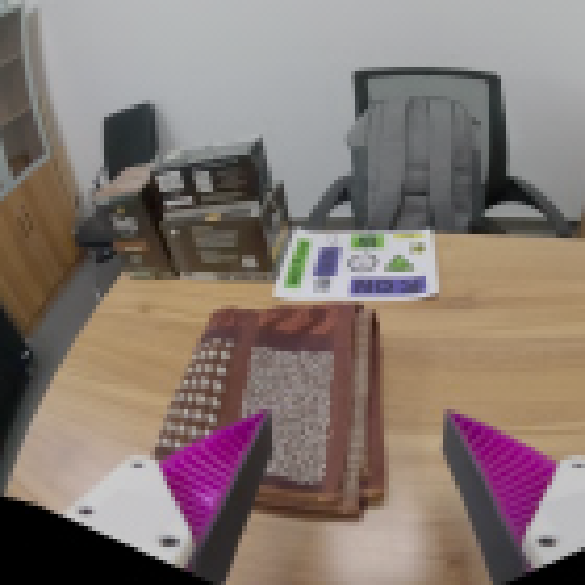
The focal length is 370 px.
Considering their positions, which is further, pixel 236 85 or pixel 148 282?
pixel 236 85

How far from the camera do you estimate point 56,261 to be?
190.5 centimetres

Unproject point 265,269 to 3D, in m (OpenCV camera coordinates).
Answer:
(-0.034, -0.028, 0.447)

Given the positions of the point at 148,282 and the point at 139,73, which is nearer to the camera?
the point at 148,282

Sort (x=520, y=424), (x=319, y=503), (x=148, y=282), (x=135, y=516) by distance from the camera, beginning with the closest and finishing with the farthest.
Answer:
(x=135, y=516), (x=319, y=503), (x=520, y=424), (x=148, y=282)

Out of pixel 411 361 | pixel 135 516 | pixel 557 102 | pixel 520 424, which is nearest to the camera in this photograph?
pixel 135 516

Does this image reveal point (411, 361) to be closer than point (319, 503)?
No

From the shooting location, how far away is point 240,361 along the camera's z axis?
0.317m

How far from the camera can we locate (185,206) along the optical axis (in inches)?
16.46

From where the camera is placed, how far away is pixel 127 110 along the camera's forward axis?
150.9cm

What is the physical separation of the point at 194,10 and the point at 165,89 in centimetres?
41.8

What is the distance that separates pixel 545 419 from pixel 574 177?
163.1 centimetres

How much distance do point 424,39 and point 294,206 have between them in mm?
991

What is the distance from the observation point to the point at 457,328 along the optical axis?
351 mm

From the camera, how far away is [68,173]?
189.5 centimetres

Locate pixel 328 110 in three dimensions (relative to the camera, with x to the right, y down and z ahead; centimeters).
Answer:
(12.6, -76.8, 141.3)

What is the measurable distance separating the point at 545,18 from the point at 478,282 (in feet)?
4.572

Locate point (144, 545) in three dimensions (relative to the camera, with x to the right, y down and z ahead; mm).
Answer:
(-39, 60, 65)

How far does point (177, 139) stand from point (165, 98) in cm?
23.0

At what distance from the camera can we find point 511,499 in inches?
3.14

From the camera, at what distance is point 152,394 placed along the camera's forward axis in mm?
365

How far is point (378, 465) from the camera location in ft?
0.807

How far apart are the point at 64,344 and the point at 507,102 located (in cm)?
236.5
